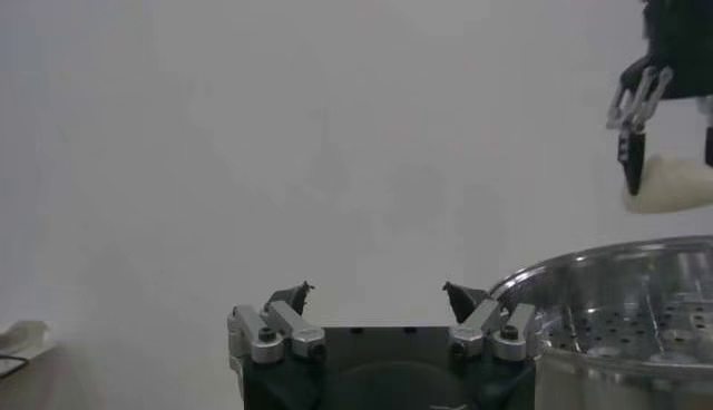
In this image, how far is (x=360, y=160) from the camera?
603mm

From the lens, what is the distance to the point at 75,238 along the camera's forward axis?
57.7 centimetres

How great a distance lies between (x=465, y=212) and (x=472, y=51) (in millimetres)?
265

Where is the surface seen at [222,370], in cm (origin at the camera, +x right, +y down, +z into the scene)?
(-23.1, 27.8, 62.0)

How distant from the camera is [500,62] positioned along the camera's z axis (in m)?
0.61

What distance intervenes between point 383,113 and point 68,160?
502 millimetres

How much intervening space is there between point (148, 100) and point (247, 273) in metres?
0.31

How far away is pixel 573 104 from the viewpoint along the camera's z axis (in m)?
0.62

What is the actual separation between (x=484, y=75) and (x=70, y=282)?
0.75 metres

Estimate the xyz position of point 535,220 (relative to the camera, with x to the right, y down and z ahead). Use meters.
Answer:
(0.308, 0.023, 0.634)

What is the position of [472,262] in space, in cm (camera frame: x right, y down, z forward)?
(19.9, 9.7, 63.4)

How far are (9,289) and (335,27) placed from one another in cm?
66.2

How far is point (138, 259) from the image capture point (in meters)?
0.59

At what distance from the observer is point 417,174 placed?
612mm

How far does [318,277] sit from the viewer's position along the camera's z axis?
0.62 m

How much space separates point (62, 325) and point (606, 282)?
795 mm

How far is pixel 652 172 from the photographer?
34.2 cm

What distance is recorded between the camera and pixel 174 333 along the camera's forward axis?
0.60 m
